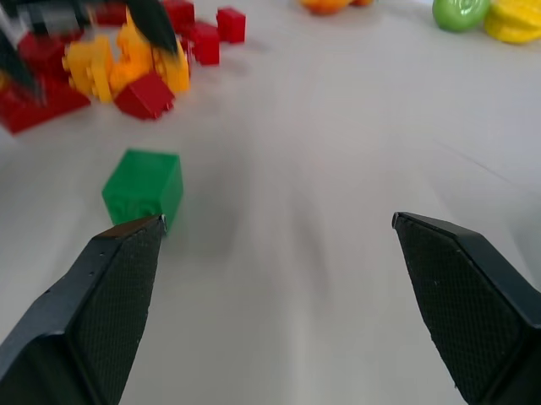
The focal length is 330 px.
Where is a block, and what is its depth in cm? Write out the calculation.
Pixel: (147, 96)
Endpoints: (127, 113), (165, 84)
Apparent size = √((165 − 127)² + (113 − 84)²) = 48 px
Real size ≈ 3.8 cm
Depth = focal length × real size / apparent size = 330 × 3.8 / 48 = 26.1 cm
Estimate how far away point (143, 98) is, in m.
0.25
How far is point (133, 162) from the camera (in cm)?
18.4
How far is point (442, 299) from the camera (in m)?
0.08
